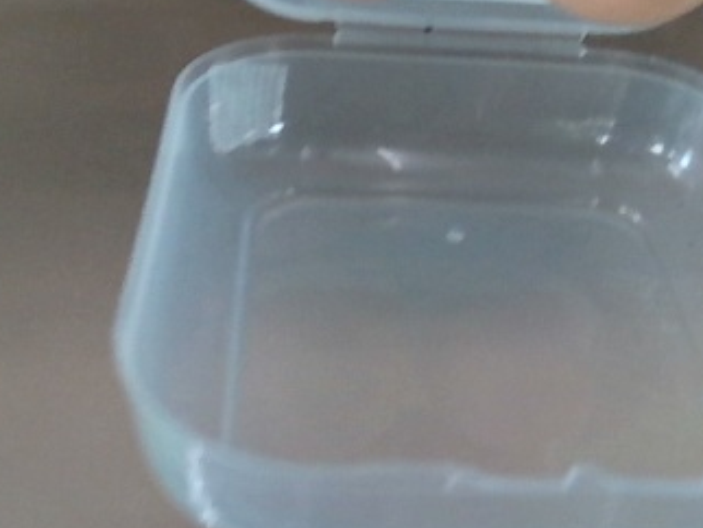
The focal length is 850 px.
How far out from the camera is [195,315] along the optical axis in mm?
247

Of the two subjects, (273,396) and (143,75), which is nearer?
(143,75)

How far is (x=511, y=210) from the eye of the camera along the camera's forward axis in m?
0.238

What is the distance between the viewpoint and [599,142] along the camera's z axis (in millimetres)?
222

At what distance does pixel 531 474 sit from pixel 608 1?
0.197 meters

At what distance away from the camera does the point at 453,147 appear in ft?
0.731

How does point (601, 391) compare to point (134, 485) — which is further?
point (134, 485)

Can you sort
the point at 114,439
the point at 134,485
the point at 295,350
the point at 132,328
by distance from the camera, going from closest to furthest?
the point at 132,328 < the point at 295,350 < the point at 114,439 < the point at 134,485

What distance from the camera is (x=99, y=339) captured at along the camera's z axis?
0.275 m

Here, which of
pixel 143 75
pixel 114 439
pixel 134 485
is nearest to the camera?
pixel 143 75

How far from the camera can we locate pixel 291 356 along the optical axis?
0.265 m

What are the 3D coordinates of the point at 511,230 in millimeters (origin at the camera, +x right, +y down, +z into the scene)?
(46, -9, 242)

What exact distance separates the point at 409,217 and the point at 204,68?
69 mm

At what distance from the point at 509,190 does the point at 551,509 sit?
0.300ft

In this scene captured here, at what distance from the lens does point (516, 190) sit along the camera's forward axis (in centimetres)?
23.3

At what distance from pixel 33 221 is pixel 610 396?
0.188 metres

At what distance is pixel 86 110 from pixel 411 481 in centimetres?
12.4

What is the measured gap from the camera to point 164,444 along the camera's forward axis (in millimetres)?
239

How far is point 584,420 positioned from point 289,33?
0.163 meters

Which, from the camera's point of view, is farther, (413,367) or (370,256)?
(413,367)

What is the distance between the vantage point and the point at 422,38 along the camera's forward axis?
0.198m

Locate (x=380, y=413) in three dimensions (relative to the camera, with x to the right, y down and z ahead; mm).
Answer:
(10, 50, 281)

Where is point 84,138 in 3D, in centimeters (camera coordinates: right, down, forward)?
(-6.9, -3.2, 22.3)
